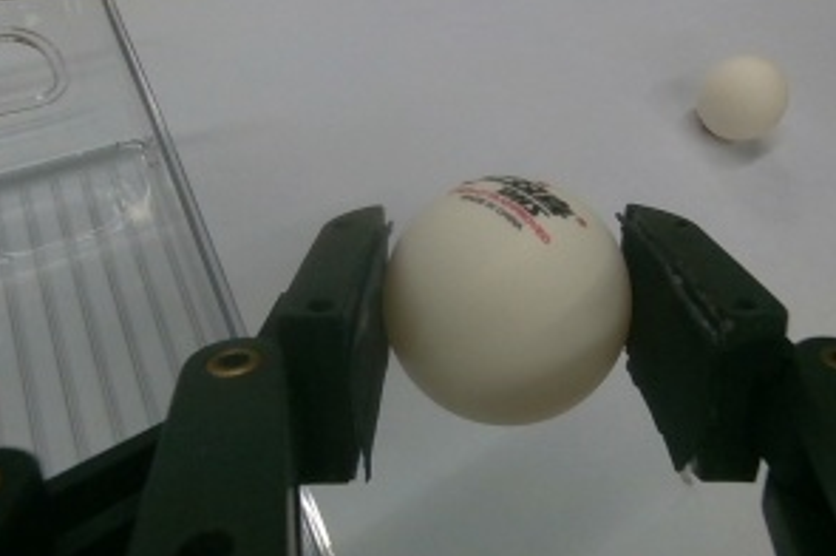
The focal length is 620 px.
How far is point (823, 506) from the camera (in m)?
0.062
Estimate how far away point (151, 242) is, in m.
0.224
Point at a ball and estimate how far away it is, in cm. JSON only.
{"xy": [505, 302], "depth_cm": 7.3}
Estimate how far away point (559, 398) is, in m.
0.079
